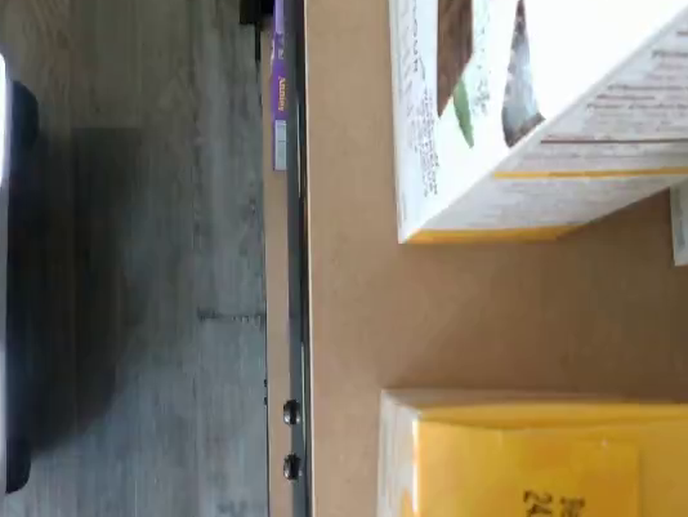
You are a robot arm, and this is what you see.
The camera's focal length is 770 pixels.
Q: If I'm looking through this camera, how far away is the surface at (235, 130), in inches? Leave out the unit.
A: 39.5
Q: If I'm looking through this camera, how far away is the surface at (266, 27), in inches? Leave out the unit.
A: 37.8
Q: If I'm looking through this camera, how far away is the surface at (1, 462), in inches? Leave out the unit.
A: 26.6
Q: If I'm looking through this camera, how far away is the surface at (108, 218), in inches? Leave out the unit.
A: 38.1
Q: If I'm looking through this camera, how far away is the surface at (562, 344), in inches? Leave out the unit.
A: 10.1
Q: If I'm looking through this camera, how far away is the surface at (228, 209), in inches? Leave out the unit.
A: 38.8
